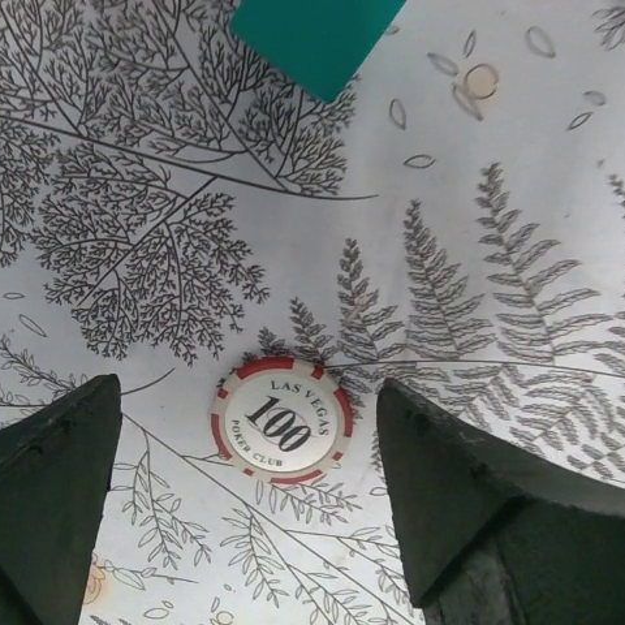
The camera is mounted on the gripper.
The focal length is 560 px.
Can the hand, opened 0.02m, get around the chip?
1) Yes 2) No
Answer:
2)
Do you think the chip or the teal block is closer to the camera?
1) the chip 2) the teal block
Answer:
2)
